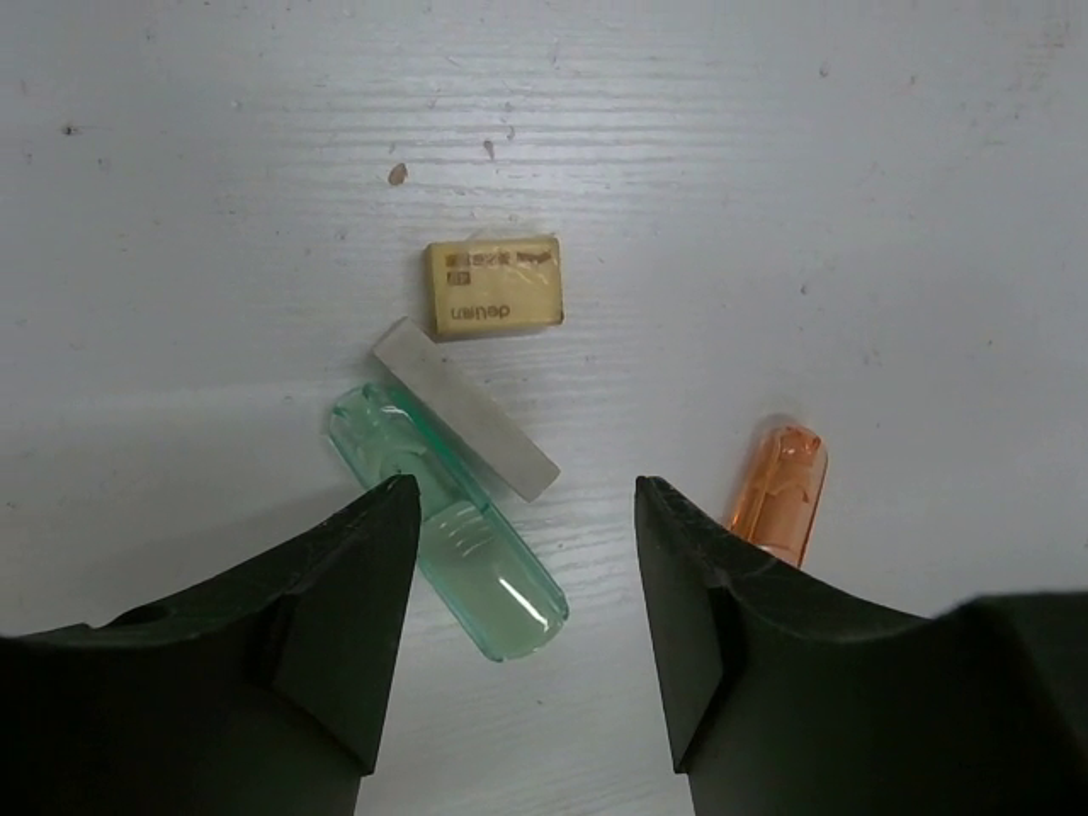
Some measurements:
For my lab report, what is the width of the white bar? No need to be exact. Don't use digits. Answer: twelve millimetres
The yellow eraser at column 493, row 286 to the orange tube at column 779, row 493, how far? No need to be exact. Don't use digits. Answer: one hundred six millimetres
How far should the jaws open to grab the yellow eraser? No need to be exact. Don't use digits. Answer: twenty-three millimetres
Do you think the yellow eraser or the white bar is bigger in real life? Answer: the white bar
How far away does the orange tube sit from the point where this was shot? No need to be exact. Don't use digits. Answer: two hundred millimetres
